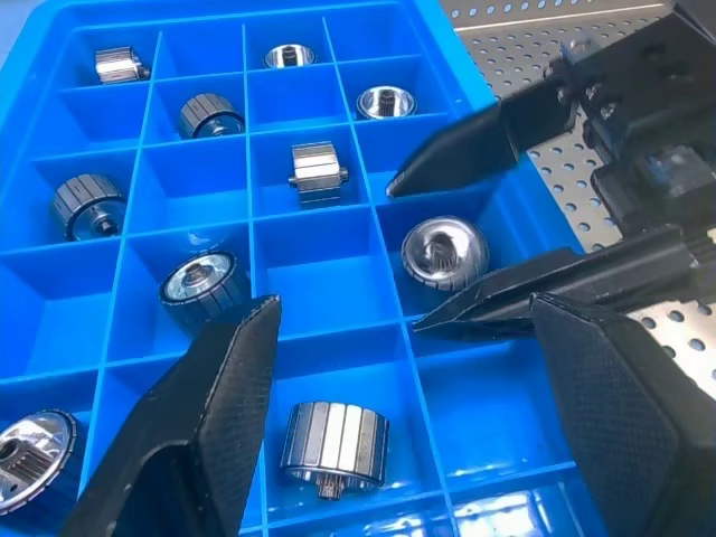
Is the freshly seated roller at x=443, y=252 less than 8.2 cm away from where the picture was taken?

No.

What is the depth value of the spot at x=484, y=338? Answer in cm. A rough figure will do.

15

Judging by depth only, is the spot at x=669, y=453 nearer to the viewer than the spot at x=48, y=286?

Yes.

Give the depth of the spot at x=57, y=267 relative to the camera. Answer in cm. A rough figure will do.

18

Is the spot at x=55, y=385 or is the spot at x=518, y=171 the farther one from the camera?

spot at x=518, y=171

